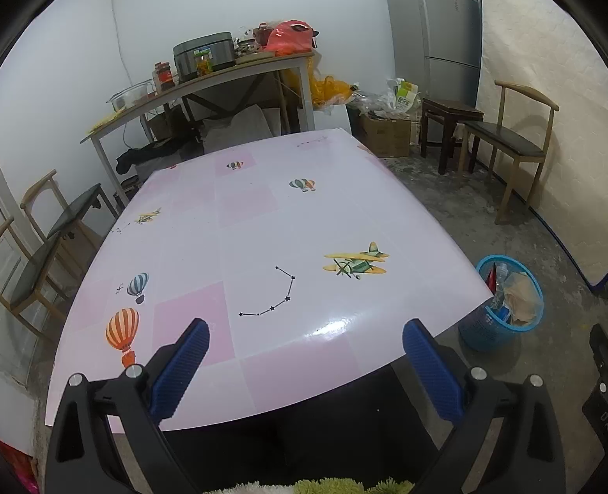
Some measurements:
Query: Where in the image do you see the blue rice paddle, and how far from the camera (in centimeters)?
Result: I don't see the blue rice paddle anywhere in the frame.
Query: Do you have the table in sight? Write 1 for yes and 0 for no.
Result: 1
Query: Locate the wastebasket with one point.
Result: x=502, y=306
